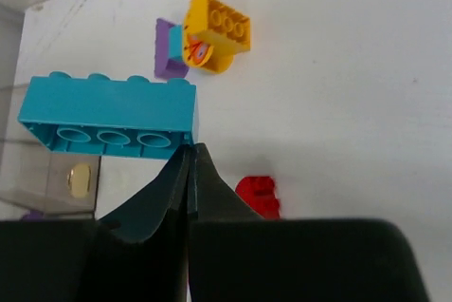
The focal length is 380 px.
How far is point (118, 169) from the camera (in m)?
0.44
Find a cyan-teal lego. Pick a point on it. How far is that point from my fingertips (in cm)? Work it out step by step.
Where the fingertips would meet: at (193, 151), depth ≈ 14.9 cm
Cyan-teal lego: at (134, 117), depth ≈ 13.2 cm
Forward = object depth − fingertip depth = 13.2 − 14.9 = -1.7 cm
Right of the fingertips ≈ -2.0 cm
Down from the fingertips ≈ -1.4 cm
Total distance = √(forward² + right² + down²) = √((-1.7)² + (-2.0)² + (-1.4)²) = 3.0 cm
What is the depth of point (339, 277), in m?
0.03
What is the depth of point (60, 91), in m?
0.14
